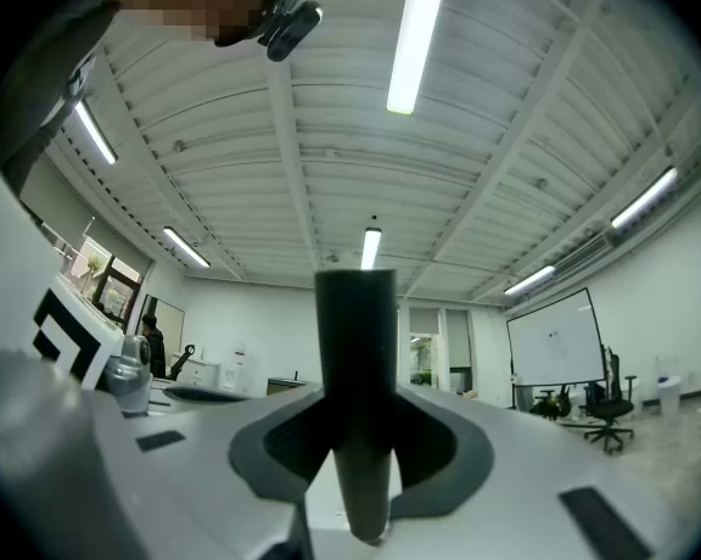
<question>Tell me the distance from the camera to the surface at (439, 368). Report lengths in metres. Roughly is fine. Return JSON.</question>
<answer>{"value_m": 3.4}</answer>
<question>Tell me the distance from the camera to the surface at (368, 213). Report lengths in metres. Roughly is fine. Return JSON.</question>
<answer>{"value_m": 2.2}</answer>
<question>Tell me the distance from the camera to the surface at (306, 309). Report lengths in metres. Roughly is fine. Return JSON.</question>
<answer>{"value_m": 3.7}</answer>
<question>Tell me the distance from the camera to the surface at (261, 273). Report lengths in metres. Roughly is fine. Return JSON.</question>
<answer>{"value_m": 3.8}</answer>
<question>Tell me the distance from the camera to the surface at (403, 369). Report lengths in metres. Roughly is fine. Return JSON.</question>
<answer>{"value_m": 3.4}</answer>
<question>Tell me the distance from the camera to the surface at (483, 177). Report lengths in metres. Roughly is fine. Return JSON.</question>
<answer>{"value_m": 1.4}</answer>
<question>depth from camera for the surface at (532, 296)
Report lengths in metres. Roughly is fine. Return JSON.</question>
<answer>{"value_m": 3.0}</answer>
<question>how far the surface at (261, 273) from the surface at (306, 309)
Report lengths in metres. Roughly is fine. Return JSON.</question>
<answer>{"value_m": 1.3}</answer>
